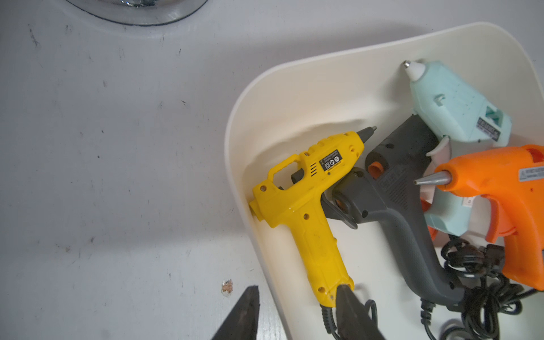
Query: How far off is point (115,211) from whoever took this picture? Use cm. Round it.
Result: Approximately 15 cm
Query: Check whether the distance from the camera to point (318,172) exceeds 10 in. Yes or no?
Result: No
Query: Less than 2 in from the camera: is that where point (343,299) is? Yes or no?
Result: No
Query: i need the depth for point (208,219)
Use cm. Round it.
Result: Approximately 16 cm
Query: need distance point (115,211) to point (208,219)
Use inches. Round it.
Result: Approximately 3 in
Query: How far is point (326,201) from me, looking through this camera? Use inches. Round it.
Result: Approximately 6 in
